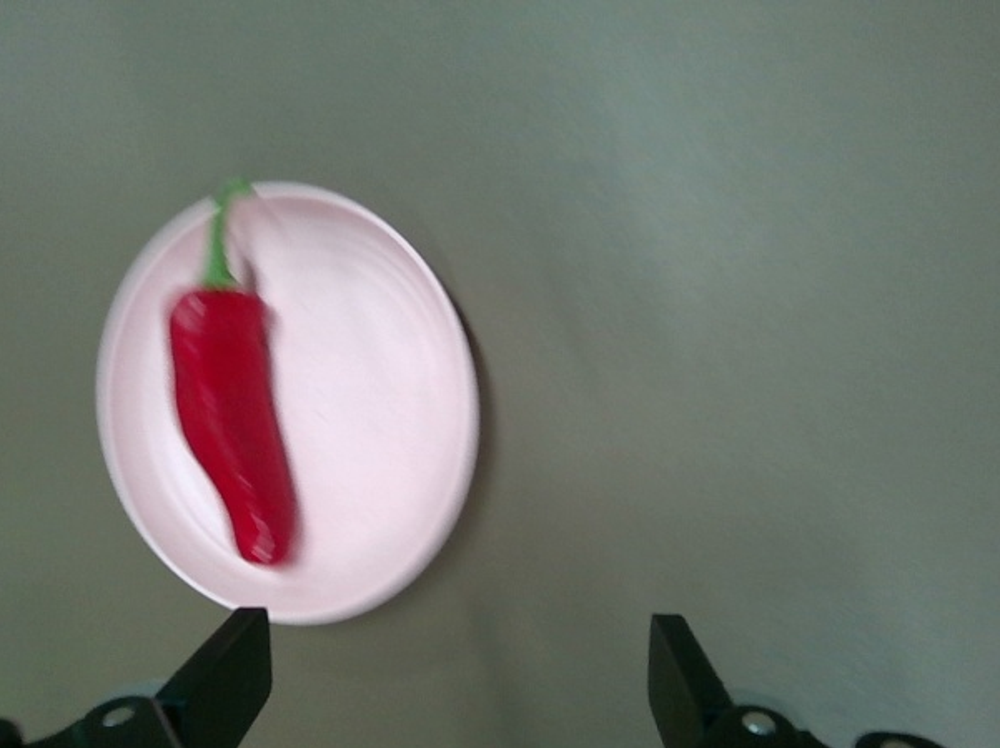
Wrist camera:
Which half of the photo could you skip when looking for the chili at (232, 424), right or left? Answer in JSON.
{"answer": "right"}
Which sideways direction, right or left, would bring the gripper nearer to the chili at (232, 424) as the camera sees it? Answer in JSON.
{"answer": "left"}
